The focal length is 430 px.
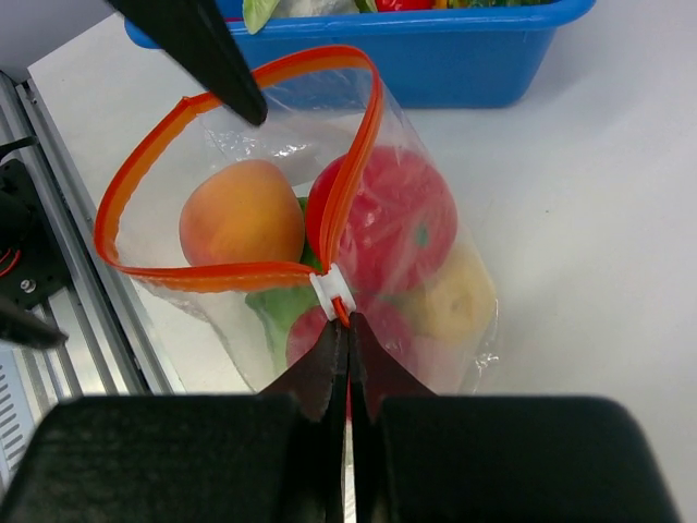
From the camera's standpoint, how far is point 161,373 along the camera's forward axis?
381mm

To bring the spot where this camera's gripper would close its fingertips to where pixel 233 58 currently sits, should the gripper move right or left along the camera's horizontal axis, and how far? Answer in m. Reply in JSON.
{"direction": "left", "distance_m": 0.033}

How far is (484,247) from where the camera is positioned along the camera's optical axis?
0.372 metres

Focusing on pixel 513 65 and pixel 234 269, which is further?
pixel 513 65

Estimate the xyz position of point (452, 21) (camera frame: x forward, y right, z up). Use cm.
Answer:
(31.2, 7.4, 18.1)

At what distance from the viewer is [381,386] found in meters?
0.084

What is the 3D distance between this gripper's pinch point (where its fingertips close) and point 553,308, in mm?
254

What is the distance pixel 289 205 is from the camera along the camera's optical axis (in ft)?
0.816

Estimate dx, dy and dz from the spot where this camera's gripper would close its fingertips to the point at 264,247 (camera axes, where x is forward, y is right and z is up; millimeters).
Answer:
(86, -47, 29)

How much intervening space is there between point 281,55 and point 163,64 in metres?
0.253

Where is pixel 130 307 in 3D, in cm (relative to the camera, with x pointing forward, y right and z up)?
(41.2, -21.6, -4.0)

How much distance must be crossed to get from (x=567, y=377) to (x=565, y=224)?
0.130 meters

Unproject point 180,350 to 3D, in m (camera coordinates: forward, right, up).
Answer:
(0.385, -0.156, -0.076)

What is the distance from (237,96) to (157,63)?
502mm

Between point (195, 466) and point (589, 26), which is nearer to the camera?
point (195, 466)

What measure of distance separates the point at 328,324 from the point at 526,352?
0.253m

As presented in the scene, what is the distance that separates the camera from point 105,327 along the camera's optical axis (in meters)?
0.407

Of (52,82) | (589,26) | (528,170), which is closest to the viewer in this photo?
(528,170)

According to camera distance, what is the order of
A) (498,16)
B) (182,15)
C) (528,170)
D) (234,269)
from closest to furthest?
(182,15) → (234,269) → (498,16) → (528,170)

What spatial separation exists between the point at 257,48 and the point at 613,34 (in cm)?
36.0

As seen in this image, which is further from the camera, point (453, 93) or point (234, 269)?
point (453, 93)

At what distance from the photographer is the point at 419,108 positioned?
44.1 cm

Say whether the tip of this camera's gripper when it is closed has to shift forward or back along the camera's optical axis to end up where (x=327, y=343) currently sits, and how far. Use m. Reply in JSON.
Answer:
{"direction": "back", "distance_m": 0.037}

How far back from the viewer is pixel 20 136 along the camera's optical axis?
532 mm

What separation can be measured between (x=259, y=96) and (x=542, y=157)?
13.17 inches

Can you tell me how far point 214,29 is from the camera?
0.117 m

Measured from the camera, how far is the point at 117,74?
545 millimetres
